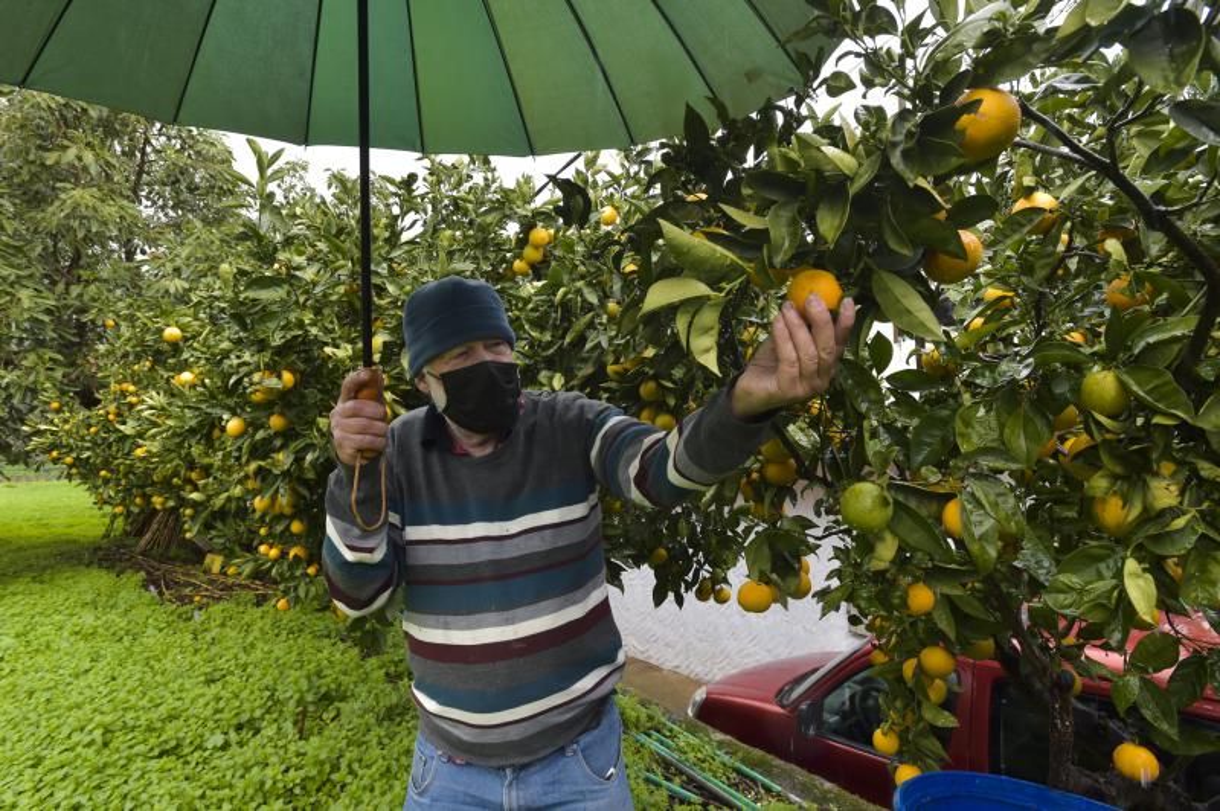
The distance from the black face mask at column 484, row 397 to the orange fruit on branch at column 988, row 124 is 2.8 feet.
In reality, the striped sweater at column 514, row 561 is 1.7 feet wide.
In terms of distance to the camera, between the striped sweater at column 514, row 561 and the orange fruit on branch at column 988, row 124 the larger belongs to the striped sweater.
